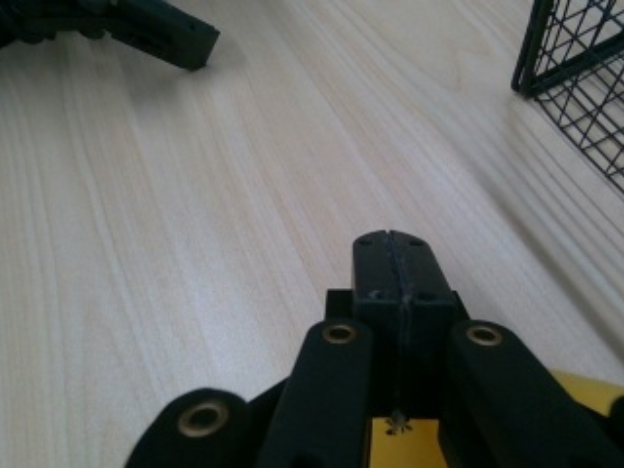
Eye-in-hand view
Is the point at 117,412 further back in the scene than the point at 467,431? Write 1 for yes and 0 for no.
1

The point at 67,84: how much farther than the point at 162,49? A rough figure will do.
4 cm behind.

Which object has the greater depth, the point at 293,51 or the point at 564,125?
The point at 293,51, it's more distant.

